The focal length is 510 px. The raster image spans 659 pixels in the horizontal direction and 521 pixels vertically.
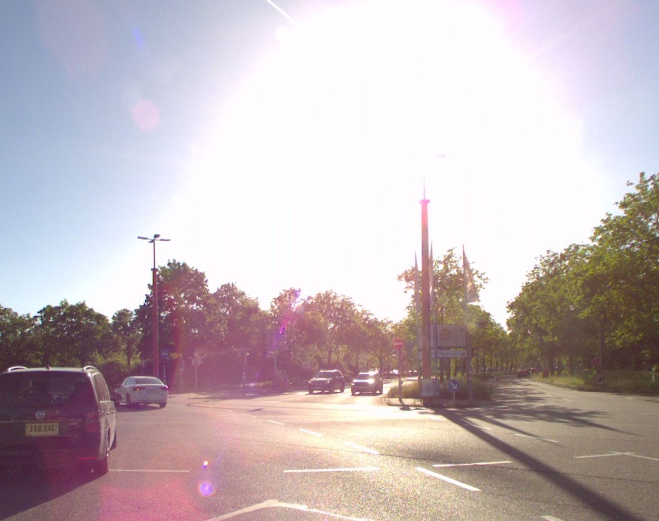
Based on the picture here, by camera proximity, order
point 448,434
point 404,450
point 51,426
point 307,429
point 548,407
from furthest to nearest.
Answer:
point 548,407 → point 307,429 → point 448,434 → point 404,450 → point 51,426

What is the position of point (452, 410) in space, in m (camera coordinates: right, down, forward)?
(4.45, 5.45, 18.84)

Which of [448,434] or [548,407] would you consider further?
[548,407]

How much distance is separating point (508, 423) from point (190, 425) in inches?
334

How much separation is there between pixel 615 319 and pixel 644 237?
59.1 feet

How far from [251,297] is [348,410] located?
5417 cm

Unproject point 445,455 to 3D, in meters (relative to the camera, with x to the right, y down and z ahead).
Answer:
(1.89, 3.16, 8.32)

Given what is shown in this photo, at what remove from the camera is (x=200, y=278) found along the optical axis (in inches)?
2248

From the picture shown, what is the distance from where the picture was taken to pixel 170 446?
9.22 m

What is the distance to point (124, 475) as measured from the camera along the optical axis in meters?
6.50

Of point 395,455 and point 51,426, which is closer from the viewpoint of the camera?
point 51,426

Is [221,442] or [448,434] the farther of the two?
[448,434]

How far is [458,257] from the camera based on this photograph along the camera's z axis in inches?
1651

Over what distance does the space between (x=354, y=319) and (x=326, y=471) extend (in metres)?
67.4

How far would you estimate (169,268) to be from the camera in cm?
5720

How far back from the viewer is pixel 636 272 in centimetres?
3693

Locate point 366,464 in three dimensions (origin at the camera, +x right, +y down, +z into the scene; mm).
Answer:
(577, 3132, 7728)

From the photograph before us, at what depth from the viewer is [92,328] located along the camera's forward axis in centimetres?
6342

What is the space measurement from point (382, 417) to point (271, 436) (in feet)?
20.1

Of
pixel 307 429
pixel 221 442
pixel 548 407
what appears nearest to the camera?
pixel 221 442

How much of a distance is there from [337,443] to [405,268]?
113ft

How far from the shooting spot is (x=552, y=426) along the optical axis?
1309 centimetres

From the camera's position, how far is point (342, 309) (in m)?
73.7
